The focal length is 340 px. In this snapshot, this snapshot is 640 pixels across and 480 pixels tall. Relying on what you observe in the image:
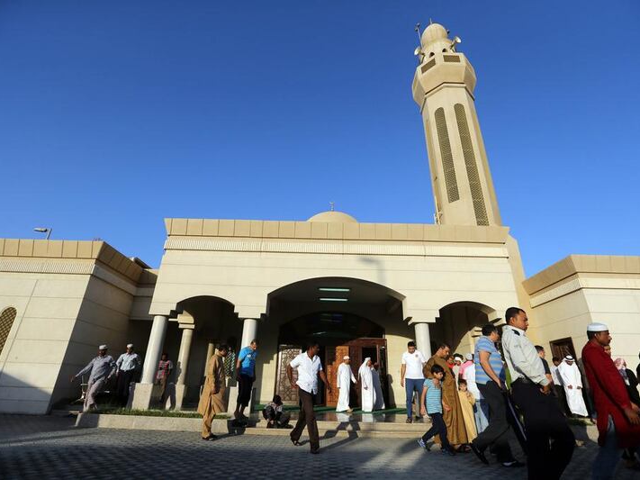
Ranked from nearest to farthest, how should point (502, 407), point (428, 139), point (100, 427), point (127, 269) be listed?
point (502, 407) < point (100, 427) < point (127, 269) < point (428, 139)

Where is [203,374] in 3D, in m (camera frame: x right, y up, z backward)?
(-4.63, -5.37, -13.77)

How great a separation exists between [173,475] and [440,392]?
12.5ft

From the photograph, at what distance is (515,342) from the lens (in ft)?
11.1

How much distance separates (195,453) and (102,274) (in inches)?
323

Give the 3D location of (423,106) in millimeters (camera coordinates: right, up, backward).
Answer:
(6461, 8278, -21091)

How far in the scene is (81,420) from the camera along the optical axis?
282 inches

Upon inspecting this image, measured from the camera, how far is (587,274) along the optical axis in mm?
9826

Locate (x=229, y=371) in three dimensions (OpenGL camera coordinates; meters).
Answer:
(-3.58, -5.26, -13.73)

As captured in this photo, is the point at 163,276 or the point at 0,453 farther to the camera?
the point at 163,276

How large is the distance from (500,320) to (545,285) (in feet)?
8.42

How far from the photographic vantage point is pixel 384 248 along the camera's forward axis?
10922 millimetres

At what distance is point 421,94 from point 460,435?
20.4m

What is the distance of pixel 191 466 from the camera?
393 centimetres

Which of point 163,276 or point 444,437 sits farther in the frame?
point 163,276

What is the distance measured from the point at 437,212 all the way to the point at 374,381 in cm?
1043

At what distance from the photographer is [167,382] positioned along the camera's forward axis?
12332 millimetres

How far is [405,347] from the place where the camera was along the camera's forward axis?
539 inches

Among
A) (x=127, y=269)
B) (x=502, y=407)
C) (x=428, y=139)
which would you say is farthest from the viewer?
(x=428, y=139)

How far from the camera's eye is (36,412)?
29.1 feet

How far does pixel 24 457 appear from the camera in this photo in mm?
4161

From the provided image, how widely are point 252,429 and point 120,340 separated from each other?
759 centimetres

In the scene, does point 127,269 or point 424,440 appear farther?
point 127,269
